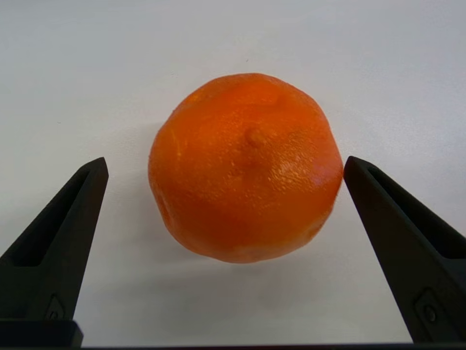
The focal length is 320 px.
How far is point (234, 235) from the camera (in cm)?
8.7
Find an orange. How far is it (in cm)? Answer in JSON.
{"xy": [246, 165], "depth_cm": 8.4}
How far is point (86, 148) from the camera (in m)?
0.171
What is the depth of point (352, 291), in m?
0.170
